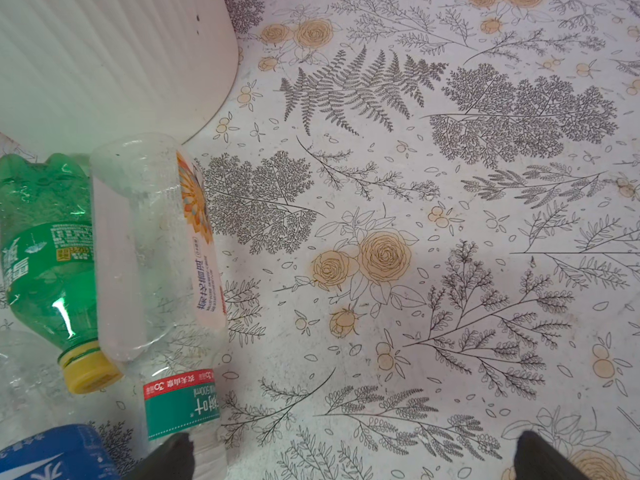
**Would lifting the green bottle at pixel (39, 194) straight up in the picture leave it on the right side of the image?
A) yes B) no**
B

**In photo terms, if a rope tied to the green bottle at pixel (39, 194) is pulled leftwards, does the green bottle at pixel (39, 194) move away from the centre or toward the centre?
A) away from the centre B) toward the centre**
A

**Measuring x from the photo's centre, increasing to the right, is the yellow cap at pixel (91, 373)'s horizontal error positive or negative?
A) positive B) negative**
B

